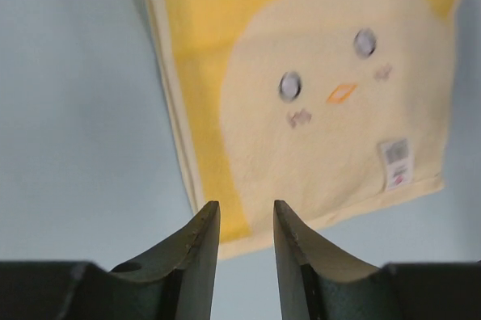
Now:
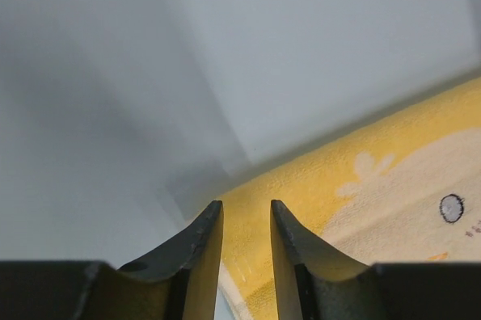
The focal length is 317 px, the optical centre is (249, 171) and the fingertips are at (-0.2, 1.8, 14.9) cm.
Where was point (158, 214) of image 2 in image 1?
out of view
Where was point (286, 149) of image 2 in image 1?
out of view
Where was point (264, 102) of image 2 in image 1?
out of view
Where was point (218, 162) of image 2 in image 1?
out of view
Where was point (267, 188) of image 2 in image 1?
out of view
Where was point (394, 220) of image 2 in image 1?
[314, 33]
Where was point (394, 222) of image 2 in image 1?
[314, 37]
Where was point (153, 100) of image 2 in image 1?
out of view
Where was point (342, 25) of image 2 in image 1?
out of view
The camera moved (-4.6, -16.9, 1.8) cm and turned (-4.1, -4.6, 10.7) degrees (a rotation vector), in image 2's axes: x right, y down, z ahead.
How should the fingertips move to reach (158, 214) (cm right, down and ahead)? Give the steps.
In image 1: out of view, so can't triangulate
Depth ≈ 17.5 cm
Right of the camera = (x - centre x) * depth / focal length = (158 - 249) * 17.5 / 317 = -5.0 cm
Down from the camera = (y - centre y) * depth / focal length = (214 - 171) * 17.5 / 317 = 2.4 cm
From the fingertips = (right, down, depth) - fingertips = (-5.0, 2.4, 17.5) - (-0.2, 1.8, 14.9) = (-4.8, 0.6, 2.6) cm
Is that point where the fingertips would close? no
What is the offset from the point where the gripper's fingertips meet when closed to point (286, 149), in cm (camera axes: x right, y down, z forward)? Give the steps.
In image 1: out of view, so can't triangulate
Depth ≈ 18.4 cm
Right of the camera = (x - centre x) * depth / focal length = (286 - 249) * 18.4 / 317 = 2.1 cm
Down from the camera = (y - centre y) * depth / focal length = (149 - 171) * 18.4 / 317 = -1.3 cm
From the fingertips = (right, down, depth) - fingertips = (2.1, -1.3, 18.4) - (-0.2, 1.8, 14.9) = (2.3, -3.1, 3.5) cm
Is that point where the fingertips would close? no
